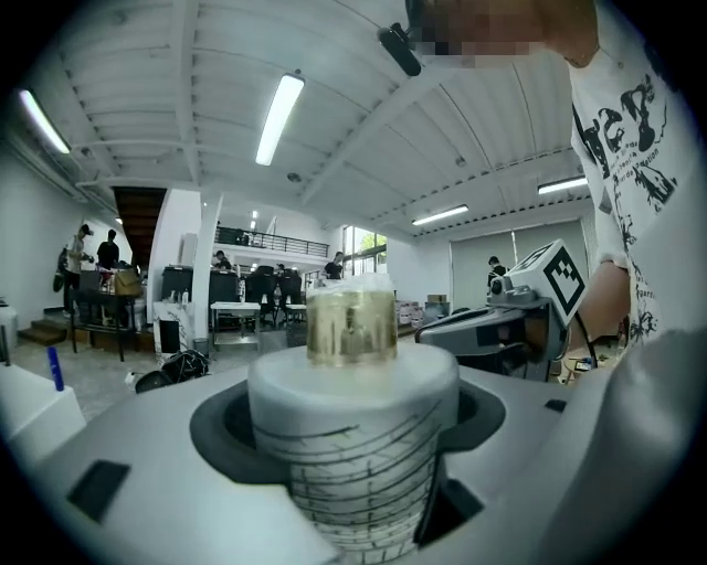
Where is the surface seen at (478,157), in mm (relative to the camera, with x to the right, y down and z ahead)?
(1929, -1900, 1834)

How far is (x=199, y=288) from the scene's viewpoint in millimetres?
2135

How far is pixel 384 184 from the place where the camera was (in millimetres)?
2913

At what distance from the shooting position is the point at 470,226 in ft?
14.190

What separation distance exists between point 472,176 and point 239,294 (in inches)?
188.13

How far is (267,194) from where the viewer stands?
2890 mm

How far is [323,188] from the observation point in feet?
10.018

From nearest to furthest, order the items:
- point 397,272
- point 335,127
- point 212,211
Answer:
point 335,127 → point 212,211 → point 397,272

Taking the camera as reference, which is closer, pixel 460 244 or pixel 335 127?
pixel 335 127

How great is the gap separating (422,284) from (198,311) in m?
6.064

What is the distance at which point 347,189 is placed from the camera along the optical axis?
309.9cm

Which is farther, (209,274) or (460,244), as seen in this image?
(460,244)

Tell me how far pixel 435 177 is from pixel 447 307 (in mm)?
3858

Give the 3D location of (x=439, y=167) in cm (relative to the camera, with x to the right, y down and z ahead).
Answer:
(142.1, -187.9, 225.2)

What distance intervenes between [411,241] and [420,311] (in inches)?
100.79

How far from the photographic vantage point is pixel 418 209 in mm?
3771

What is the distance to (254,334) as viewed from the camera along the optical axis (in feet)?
8.882
